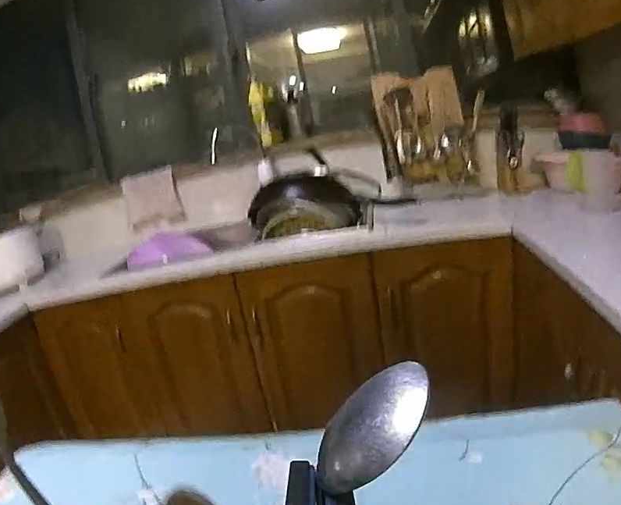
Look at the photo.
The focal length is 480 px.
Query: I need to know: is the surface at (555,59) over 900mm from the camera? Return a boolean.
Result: True
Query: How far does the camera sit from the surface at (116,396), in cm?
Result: 138.0cm
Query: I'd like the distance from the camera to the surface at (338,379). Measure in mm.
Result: 1274mm
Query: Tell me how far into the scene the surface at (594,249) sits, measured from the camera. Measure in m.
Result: 0.807m
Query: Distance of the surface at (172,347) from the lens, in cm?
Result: 130.6cm
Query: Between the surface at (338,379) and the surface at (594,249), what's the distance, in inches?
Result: 29.7in
